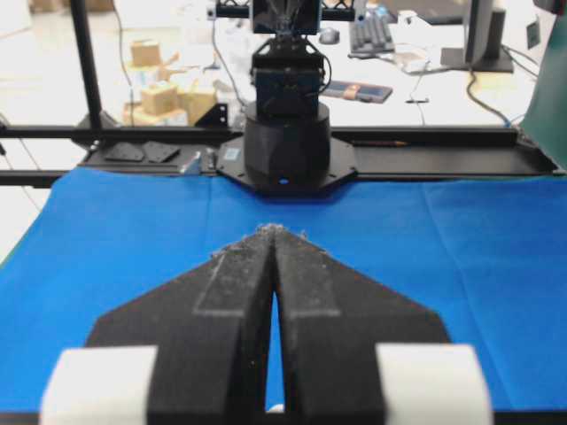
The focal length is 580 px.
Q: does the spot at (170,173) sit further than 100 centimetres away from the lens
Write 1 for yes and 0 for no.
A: 0
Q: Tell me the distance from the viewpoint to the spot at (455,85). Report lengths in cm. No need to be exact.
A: 131 centimetres
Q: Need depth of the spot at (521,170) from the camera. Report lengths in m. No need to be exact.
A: 0.87 metres
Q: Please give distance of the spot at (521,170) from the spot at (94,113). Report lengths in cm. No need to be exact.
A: 68 centimetres
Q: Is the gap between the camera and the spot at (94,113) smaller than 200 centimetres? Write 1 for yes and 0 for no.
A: 1
